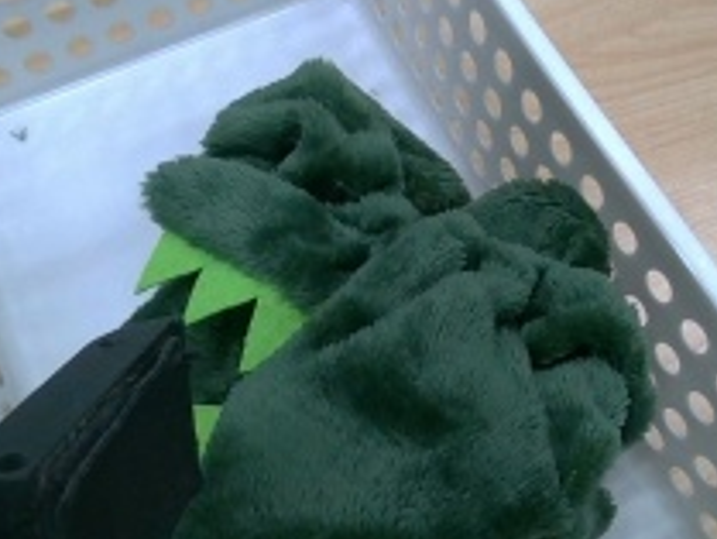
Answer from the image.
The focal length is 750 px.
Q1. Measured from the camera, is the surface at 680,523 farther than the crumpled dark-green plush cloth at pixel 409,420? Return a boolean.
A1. True

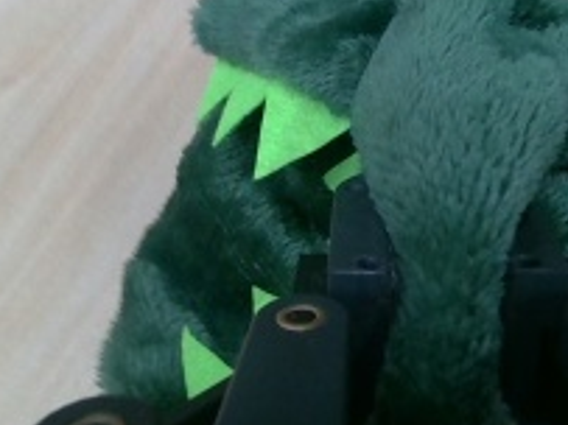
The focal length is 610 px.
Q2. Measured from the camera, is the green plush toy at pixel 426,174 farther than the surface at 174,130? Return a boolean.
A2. False

